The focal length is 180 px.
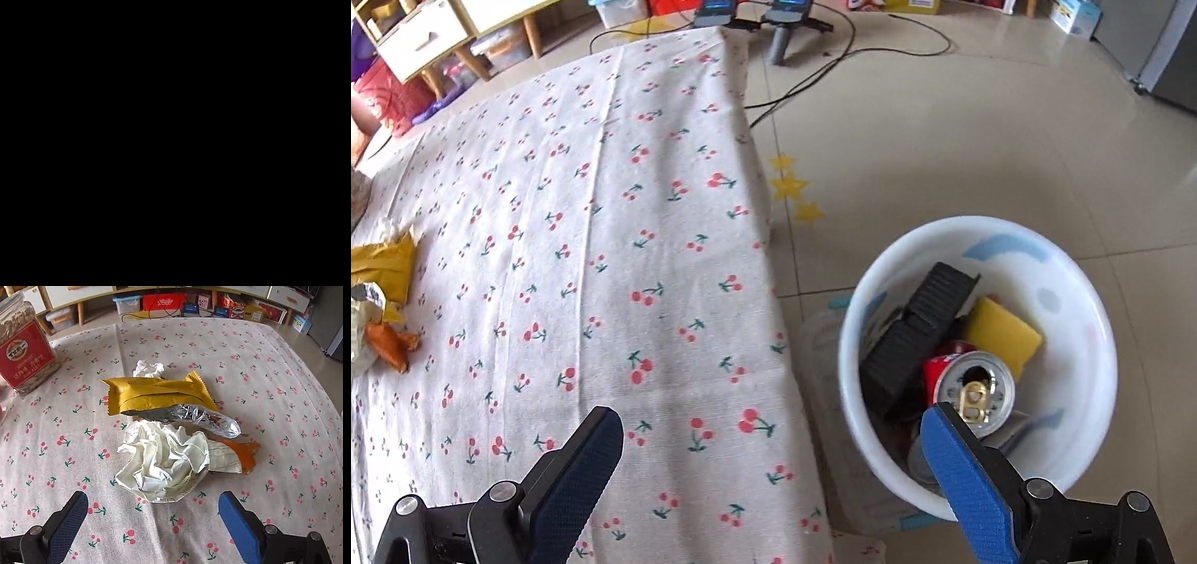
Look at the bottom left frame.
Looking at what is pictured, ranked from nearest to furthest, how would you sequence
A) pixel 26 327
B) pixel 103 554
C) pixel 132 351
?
pixel 103 554, pixel 26 327, pixel 132 351

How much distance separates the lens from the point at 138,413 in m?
0.146

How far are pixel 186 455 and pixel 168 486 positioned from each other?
0.025m

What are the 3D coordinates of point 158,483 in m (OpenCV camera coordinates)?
(-0.008, 0.039, 0.114)

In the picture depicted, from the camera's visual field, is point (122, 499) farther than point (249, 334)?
No

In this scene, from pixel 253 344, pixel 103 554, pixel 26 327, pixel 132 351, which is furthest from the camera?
pixel 253 344

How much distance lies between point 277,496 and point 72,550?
0.217 m

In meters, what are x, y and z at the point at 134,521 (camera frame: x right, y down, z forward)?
(-0.032, 0.084, 0.134)

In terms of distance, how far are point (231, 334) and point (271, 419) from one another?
7.46 inches

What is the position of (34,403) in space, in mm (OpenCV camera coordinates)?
(-188, -35, 189)

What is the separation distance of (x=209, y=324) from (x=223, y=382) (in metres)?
0.163

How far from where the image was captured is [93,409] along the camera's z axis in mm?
188

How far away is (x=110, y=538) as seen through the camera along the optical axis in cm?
12.5

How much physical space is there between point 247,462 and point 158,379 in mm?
127

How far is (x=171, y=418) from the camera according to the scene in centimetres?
15.7

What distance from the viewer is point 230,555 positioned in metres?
0.125

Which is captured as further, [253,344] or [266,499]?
[253,344]

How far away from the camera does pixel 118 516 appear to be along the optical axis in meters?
0.135

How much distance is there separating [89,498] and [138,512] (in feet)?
0.157

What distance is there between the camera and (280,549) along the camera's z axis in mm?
51

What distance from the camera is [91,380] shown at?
0.209 metres

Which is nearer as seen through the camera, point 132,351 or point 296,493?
point 296,493

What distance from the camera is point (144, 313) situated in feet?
2.938
